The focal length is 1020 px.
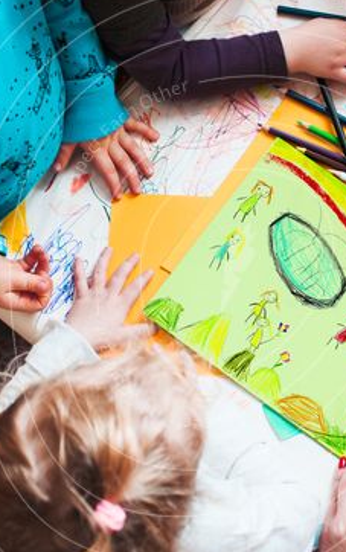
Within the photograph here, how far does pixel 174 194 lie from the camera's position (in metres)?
0.85

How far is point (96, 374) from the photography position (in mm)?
755

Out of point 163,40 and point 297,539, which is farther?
point 163,40

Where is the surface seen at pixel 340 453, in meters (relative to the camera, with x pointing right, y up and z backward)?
(0.13, -0.13, -0.75)

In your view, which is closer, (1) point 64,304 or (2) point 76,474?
(2) point 76,474

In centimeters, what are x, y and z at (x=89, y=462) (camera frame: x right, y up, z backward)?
(-6, -13, -69)

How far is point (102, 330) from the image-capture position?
2.62 ft

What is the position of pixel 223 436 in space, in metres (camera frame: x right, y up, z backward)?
(0.04, -0.12, -0.75)

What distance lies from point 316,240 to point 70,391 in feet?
0.74

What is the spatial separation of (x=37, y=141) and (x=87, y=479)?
329mm

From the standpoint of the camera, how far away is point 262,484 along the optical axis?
0.75 m

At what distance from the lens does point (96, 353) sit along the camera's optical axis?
80cm

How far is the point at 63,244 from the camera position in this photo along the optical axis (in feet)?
2.79

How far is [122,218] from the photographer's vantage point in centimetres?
85

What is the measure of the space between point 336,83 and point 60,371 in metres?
0.33

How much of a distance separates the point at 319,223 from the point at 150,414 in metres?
0.21

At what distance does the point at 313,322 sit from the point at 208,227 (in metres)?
0.12

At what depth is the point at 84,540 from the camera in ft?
2.28

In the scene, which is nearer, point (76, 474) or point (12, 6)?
point (76, 474)

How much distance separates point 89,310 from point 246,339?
0.42 ft

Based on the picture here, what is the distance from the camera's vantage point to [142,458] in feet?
2.31
